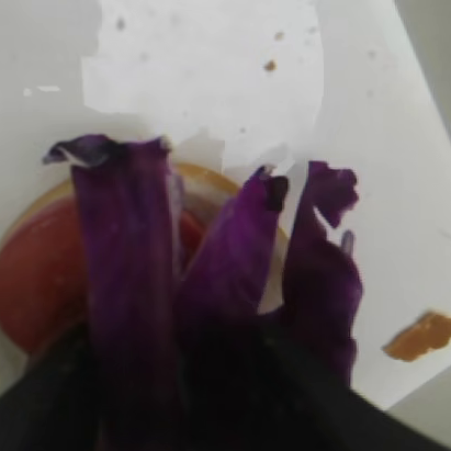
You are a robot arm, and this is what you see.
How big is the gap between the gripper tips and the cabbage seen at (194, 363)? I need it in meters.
0.006 meters
